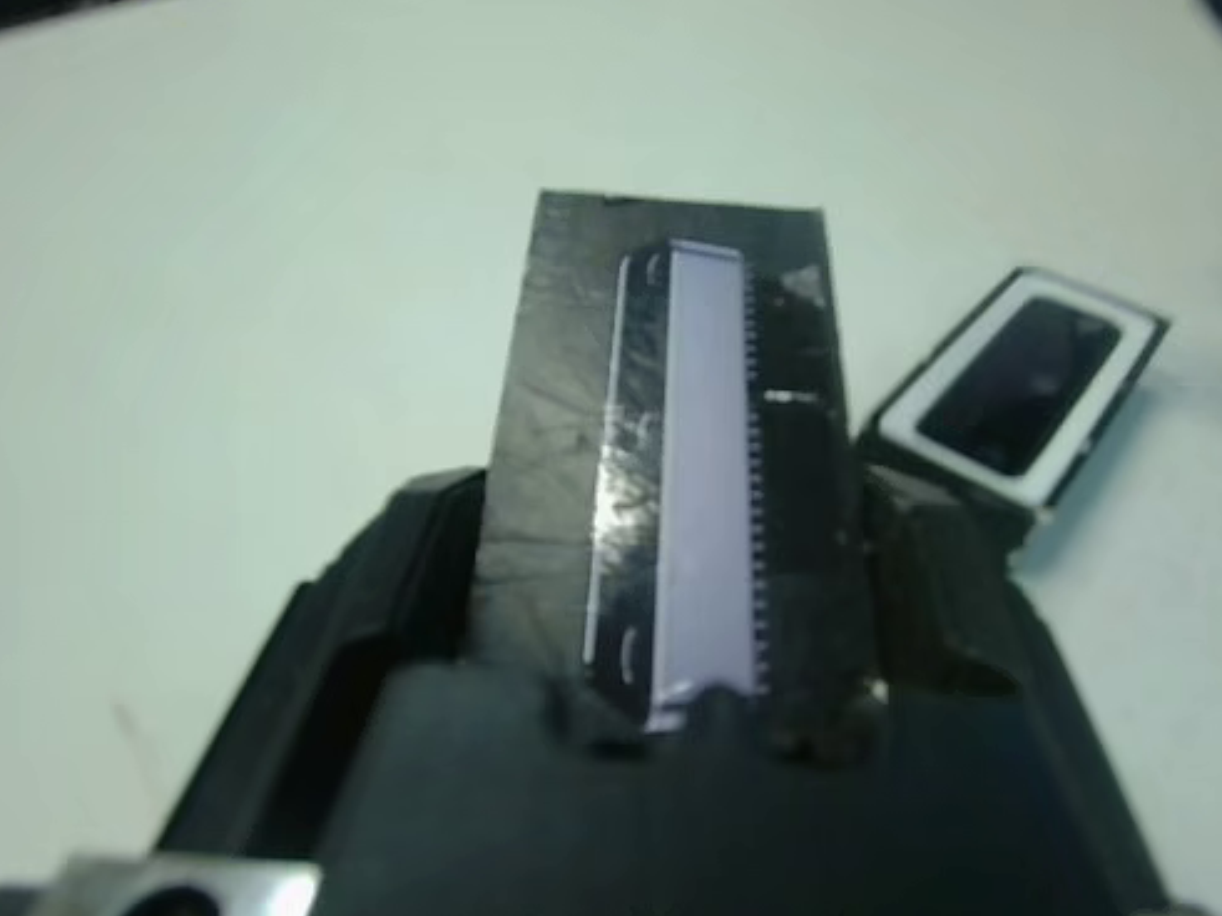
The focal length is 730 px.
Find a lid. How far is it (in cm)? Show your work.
Position in the image: (675, 459)
Endpoints: (493, 455), (858, 484)
Apparent size = sqrt((858 - 493)^2 + (484 - 455)^2) = 366 px
True size: about 4.9 cm
Depth = focal length * true size / apparent size = 730 * 4.9 / 366 = 9.8 cm
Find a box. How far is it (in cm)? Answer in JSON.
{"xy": [1021, 389], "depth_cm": 19.2}
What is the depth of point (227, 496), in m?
0.184
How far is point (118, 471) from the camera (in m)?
0.188
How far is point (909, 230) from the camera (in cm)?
28.4
